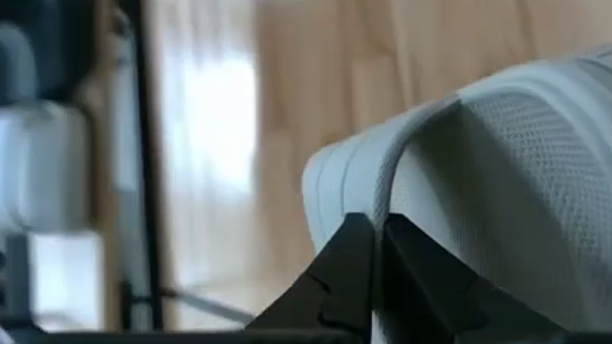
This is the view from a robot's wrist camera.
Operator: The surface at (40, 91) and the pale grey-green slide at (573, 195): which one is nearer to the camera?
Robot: pale grey-green slide at (573, 195)
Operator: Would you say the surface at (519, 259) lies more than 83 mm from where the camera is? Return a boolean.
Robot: True
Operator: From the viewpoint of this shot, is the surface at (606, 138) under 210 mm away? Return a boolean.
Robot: True
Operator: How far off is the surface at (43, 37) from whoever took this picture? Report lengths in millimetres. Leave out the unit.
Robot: 376
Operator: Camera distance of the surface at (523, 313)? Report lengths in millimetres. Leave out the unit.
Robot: 61
